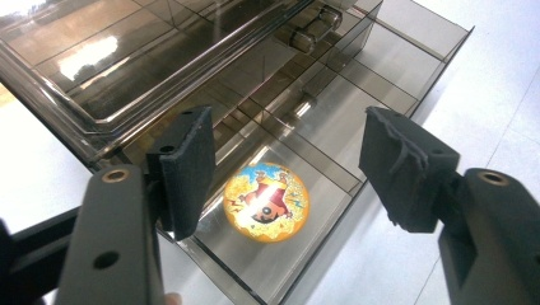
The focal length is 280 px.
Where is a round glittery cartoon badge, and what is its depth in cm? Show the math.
Pixel: (266, 197)
Opposite edges: (236, 172), (296, 232)
Apparent size = sqrt((296 - 236)^2 + (232 - 172)^2) = 85 px
Actual size: about 4.1 cm
Distance from the camera = focal length * actual size / apparent size = 280 * 4.1 / 85 = 13.5 cm
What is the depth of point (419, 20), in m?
0.295
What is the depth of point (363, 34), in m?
0.237
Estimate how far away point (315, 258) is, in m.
0.167
